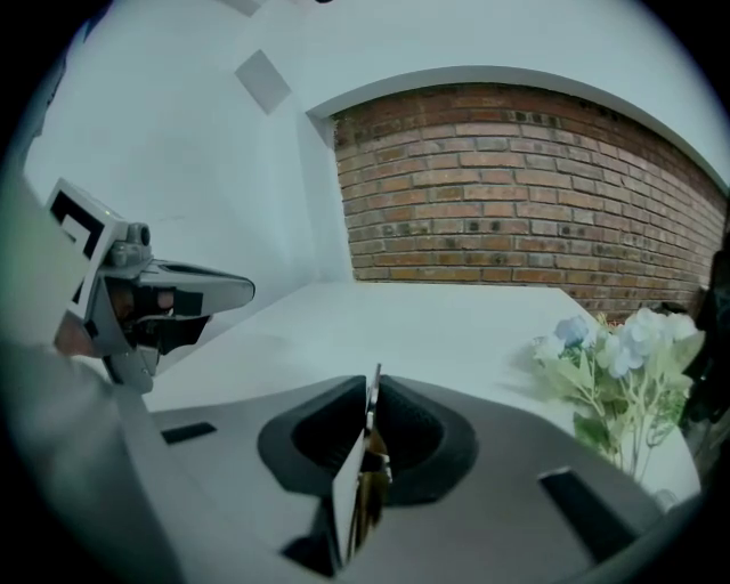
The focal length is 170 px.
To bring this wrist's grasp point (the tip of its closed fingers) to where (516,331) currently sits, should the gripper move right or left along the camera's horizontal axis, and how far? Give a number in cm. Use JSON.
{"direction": "right", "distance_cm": 25.0}

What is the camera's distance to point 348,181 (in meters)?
0.65

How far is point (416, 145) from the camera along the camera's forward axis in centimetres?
50.9

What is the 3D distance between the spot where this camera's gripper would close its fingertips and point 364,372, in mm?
124

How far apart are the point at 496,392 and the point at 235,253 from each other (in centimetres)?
68.2

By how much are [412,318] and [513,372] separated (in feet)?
0.62

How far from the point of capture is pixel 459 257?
0.60 meters

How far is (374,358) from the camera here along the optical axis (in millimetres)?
237

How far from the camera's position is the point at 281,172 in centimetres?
51.8

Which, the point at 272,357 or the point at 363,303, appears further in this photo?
the point at 363,303

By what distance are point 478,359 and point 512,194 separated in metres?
0.61

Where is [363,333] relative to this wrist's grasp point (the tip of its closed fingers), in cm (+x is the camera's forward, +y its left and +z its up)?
(19.3, 0.3, -2.5)

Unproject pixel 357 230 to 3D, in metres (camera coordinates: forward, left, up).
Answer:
(0.719, 0.048, 0.256)

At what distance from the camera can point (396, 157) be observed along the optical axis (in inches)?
21.75

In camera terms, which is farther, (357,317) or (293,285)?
(293,285)

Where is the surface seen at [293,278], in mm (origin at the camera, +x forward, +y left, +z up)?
(674, 310, 46)

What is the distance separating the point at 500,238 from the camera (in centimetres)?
52.0

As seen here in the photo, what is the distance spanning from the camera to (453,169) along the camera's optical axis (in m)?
0.50

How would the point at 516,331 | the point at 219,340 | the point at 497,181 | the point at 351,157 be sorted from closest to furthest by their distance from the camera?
the point at 516,331, the point at 219,340, the point at 497,181, the point at 351,157

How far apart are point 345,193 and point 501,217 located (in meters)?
0.62

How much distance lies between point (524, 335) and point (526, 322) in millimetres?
46

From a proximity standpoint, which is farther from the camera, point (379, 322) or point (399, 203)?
point (399, 203)

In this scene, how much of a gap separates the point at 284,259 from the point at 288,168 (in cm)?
34.3

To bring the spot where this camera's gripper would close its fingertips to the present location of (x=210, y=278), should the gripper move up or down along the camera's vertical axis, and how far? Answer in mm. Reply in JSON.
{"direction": "up", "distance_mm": 62}

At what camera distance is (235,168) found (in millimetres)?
410

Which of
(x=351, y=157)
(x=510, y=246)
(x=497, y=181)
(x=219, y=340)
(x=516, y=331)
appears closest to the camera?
(x=516, y=331)

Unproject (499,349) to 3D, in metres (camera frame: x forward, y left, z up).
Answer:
(0.205, -0.187, -0.086)
